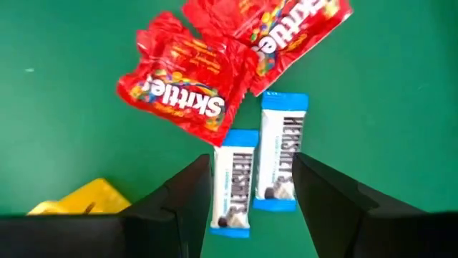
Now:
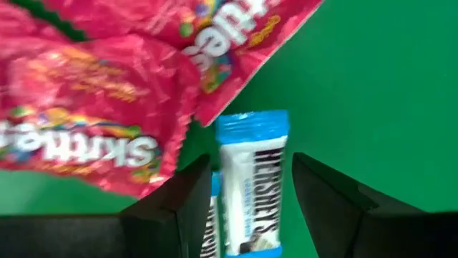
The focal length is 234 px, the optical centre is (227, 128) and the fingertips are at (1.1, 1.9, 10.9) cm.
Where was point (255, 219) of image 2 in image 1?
[279, 169]
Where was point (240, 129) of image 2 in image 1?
[276, 101]
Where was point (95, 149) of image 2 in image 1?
[190, 100]
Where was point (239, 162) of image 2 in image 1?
[273, 122]
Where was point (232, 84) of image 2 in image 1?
[274, 72]
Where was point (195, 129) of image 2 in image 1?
[248, 98]
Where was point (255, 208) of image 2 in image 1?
[280, 160]
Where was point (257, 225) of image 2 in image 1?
[280, 174]
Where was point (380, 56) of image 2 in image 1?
[372, 67]
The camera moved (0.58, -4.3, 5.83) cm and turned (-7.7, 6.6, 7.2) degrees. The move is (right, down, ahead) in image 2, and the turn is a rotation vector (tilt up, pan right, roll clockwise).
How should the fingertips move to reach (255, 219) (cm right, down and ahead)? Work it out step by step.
Same point in image 1: (279, 169)
Lens distortion: small
Corrected for the turn = (279, 169) rotated by (7.7, -6.6, -7.2) degrees = (253, 132)
Disparity in y = 132 − 219 = -87 px
Pixels from centre = 132 − 128 = 4 px
Depth = (focal length × move down − pixels from centre × move ahead) ÷ disparity = (234 × (-4.3) − 4 × 5.83) ÷ (-87) = (-1006.2 − 23.32) ÷ (-87) = -1029.52 ÷ (-87) = 11.8 cm
Right of the camera = (x − centre x) × depth ÷ focal length = (255 − 227) × 11.8 ÷ 234 = 1.4 cm
Down from the camera = (y − centre y) × depth ÷ focal length = (219 − 128) × 11.8 ÷ 234 = 4.6 cm
From the fingertips = (right, down, depth) − fingertips = (1.4, 4.6, 11.8) − (1.1, 1.9, 10.9) = (0.3, 2.7, 0.9) cm
Would the fingertips close on that exact spot? no
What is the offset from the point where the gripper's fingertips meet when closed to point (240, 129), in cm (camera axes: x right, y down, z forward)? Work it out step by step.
Same point in image 1: (276, 101)
Lens distortion: small
Corrected for the turn = (276, 101) rotated by (7.7, -6.6, -7.2) degrees = (244, 65)
Disparity in y = 65 − 129 = -64 px
Pixels from centre = 65 − 128 = -63 px
Depth = (focal length × move down − pixels from centre × move ahead) ÷ disparity = (234 × (-4.3) − (-63) × 5.83) ÷ (-64) = (-1006.2 − (-367.29)) ÷ (-64) = -638.91 ÷ (-64) = 10.0 cm
Right of the camera = (x − centre x) × depth ÷ focal length = (240 − 227) × 10.0 ÷ 234 = 0.6 cm
Down from the camera = (y − centre y) × depth ÷ focal length = (129 − 128) × 10.0 ÷ 234 = 0.0 cm
From the fingertips = (right, down, depth) − fingertips = (0.6, 0.0, 10.0) − (1.1, 1.9, 10.9) = (-0.5, -1.9, -0.9) cm
Would the fingertips close on that exact spot? no
